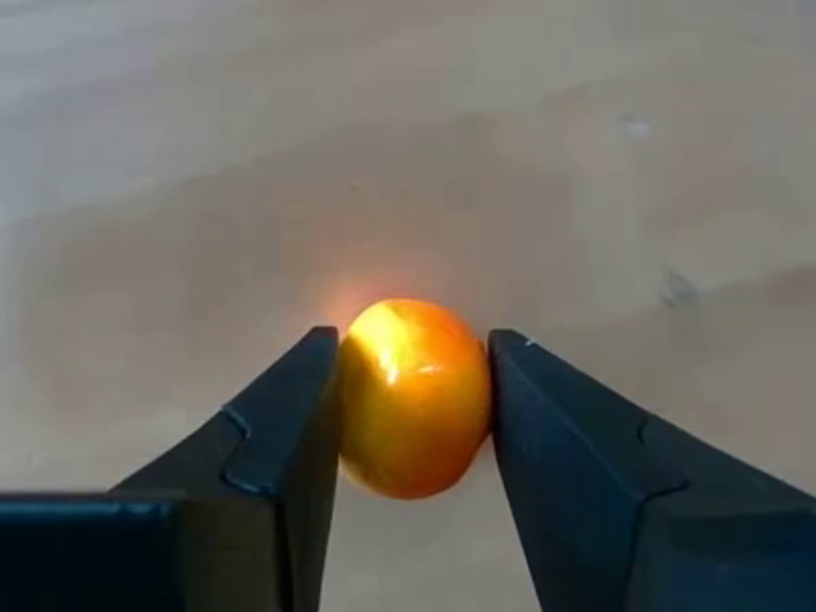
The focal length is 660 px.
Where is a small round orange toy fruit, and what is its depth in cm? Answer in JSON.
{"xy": [412, 357], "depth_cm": 9.4}
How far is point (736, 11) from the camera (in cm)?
11.1
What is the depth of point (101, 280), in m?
0.112
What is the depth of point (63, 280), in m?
0.112
